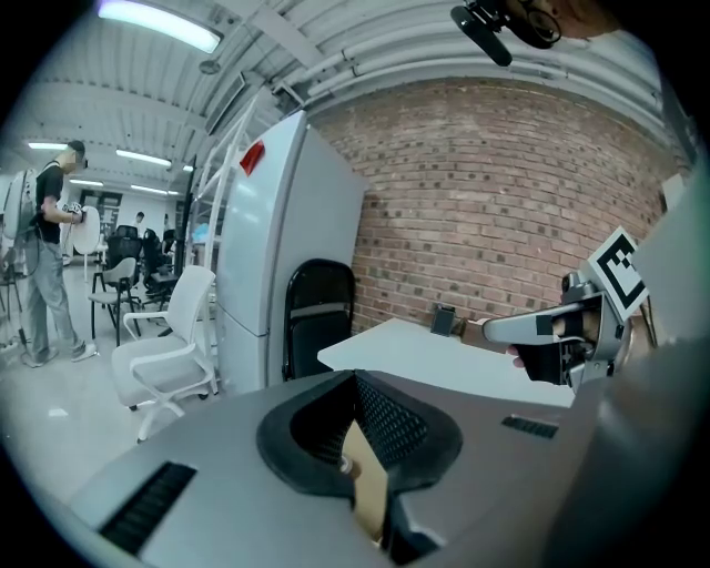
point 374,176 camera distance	91.3 centimetres.
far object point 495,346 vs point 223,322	Point 223,322.
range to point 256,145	50.8 centimetres.
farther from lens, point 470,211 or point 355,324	Point 355,324.
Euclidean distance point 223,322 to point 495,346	124.0 centimetres.
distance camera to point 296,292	58.6 centimetres.
